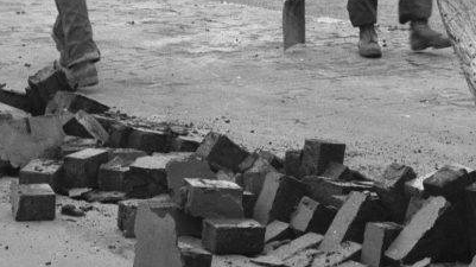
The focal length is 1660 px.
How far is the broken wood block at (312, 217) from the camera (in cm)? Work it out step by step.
Opposite edges: (292, 212), (329, 225)
True size ≈ 13.0 cm
Size in pixels = √((329 - 292)² + (225 - 212)²) = 39 px
Distance from the camera = focal length · true size / size in pixels = 1660 · 13.0 / 39 = 553.3 cm
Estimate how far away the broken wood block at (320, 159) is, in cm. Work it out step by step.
Opposite edges: (300, 157), (345, 157)
True size ≈ 15.6 cm
Size in pixels = 345 - 300 = 45 px
Distance from the camera = focal length · true size / size in pixels = 1660 · 15.6 / 45 = 575.5 cm
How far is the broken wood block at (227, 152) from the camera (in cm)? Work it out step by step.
Opposite edges: (202, 140), (242, 169)
True size ≈ 17.7 cm
Size in pixels = √((242 - 202)² + (169 - 140)²) = 49 px
Distance from the camera = focal length · true size / size in pixels = 1660 · 17.7 / 49 = 599.6 cm
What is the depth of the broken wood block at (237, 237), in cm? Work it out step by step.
Opposite edges: (201, 236), (265, 238)
True size ≈ 20.6 cm
Size in pixels = √((265 - 201)² + (238 - 236)²) = 64 px
Distance from the camera = focal length · true size / size in pixels = 1660 · 20.6 / 64 = 534.3 cm
